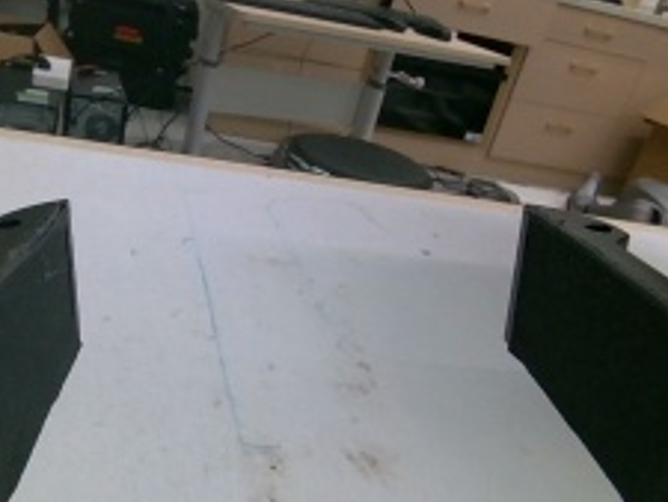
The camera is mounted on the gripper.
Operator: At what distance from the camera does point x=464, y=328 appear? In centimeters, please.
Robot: Approx. 35.2 cm
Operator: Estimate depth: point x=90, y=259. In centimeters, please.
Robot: Approx. 30.8 cm
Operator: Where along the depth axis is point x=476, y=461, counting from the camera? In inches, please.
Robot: Approx. 10.1 in
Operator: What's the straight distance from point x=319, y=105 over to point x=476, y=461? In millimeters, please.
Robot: Approx. 1989 mm
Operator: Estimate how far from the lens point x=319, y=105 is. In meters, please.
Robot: Approx. 2.160 m
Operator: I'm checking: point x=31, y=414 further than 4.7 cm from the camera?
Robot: Yes
